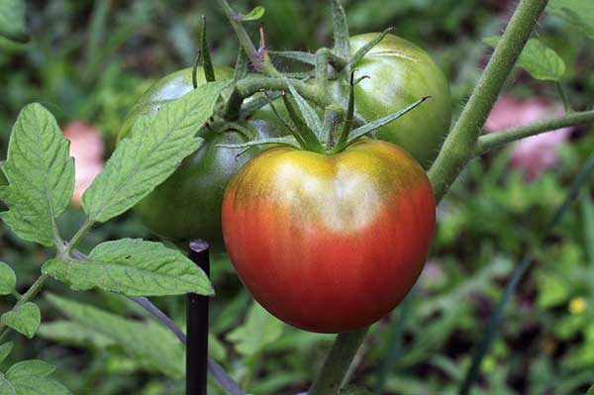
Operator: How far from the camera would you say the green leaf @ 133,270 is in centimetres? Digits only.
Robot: 45
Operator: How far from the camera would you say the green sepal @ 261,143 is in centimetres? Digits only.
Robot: 47
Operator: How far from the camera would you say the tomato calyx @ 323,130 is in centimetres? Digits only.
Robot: 47
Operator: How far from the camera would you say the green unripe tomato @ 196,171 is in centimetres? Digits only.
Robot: 52
